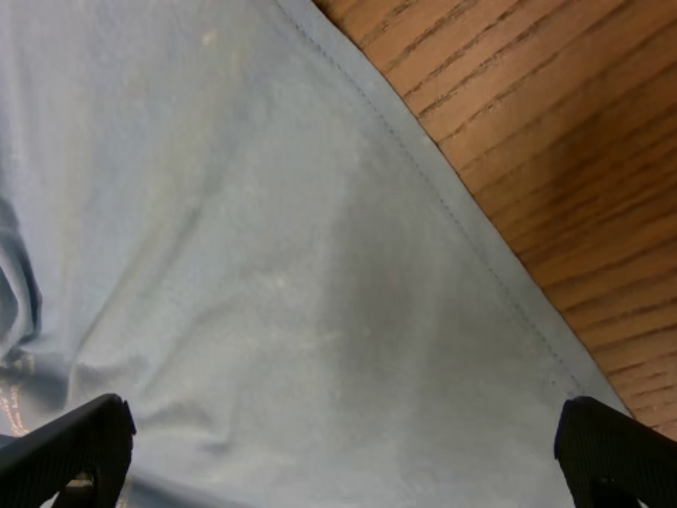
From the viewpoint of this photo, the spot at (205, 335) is 211 millimetres away.
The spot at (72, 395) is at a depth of 257 millimetres.
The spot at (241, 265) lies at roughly 194 millimetres from the camera.
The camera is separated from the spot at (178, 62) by 177 millimetres.
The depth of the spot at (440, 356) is 173 millimetres.
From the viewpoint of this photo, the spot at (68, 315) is 241 millimetres away.
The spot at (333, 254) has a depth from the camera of 177 millimetres.
